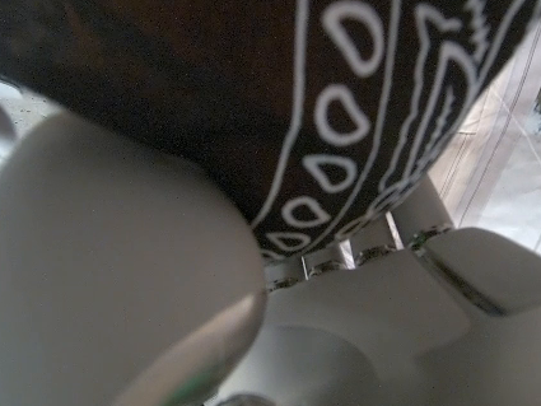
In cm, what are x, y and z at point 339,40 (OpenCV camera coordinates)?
(1.2, -2.5, 4.7)

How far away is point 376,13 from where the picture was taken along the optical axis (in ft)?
0.151

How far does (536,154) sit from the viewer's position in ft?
1.197

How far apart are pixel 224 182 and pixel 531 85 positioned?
0.515m

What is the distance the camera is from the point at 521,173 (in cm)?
37.9

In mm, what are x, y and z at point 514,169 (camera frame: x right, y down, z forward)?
(356, -44, 386)

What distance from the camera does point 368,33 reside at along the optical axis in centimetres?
4.8

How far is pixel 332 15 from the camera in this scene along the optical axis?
45mm

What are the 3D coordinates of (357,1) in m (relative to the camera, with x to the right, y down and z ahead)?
(0.014, -0.030, 0.045)

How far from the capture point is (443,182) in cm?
48.1

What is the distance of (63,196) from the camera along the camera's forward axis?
0.169 feet

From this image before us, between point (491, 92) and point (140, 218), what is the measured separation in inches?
21.26

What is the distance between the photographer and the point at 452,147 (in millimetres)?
473

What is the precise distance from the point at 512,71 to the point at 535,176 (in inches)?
5.73

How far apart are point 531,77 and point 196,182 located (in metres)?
0.522

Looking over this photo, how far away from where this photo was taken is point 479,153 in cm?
43.4

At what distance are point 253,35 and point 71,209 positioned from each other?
41mm

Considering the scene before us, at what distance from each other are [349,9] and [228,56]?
0.068 ft
